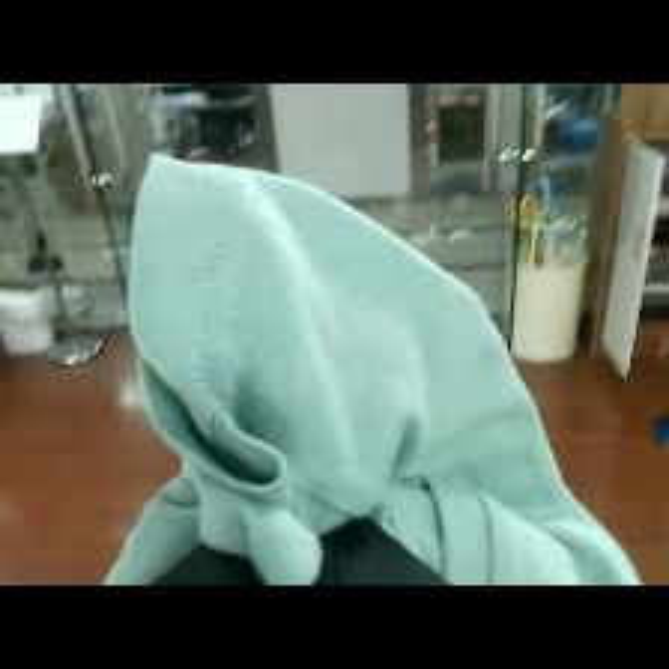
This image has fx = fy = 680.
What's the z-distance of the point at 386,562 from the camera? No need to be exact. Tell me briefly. The distance from the camera to the point at 386,562 is 14 centimeters.
